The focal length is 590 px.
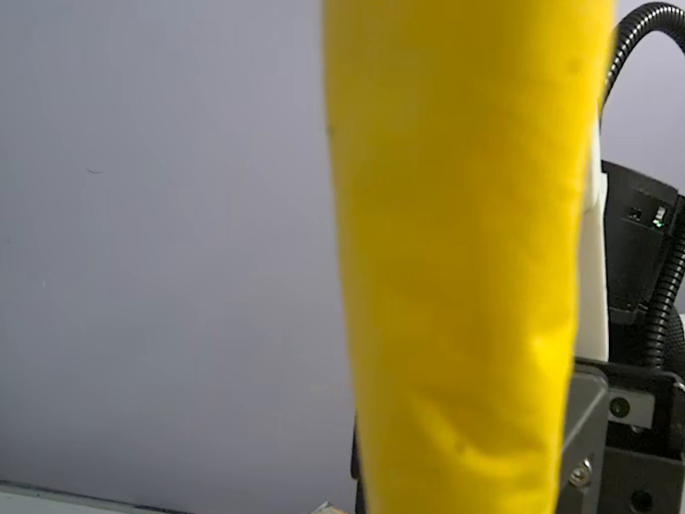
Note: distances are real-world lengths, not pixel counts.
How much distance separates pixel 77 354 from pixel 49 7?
38.0cm

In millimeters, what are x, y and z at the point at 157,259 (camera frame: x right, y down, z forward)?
(-212, 5, 769)

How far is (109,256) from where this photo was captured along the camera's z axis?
780 millimetres

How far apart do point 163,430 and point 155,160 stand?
0.331 meters

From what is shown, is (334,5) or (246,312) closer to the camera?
(334,5)

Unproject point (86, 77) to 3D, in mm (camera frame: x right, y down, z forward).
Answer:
(-270, -183, 730)

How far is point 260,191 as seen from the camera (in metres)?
0.724

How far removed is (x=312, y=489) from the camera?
814 mm

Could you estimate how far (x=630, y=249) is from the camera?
221mm

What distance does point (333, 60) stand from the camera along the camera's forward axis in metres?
0.046

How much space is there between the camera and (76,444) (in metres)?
0.858

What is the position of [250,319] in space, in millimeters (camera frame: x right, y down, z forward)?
(-106, 74, 766)

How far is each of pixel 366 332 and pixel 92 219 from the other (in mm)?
778

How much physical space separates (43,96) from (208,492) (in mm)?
499

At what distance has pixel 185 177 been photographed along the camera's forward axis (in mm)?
737

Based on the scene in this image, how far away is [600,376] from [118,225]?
0.693 metres

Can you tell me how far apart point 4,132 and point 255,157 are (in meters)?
0.284

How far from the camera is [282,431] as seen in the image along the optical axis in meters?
0.799

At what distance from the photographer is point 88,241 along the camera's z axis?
779mm
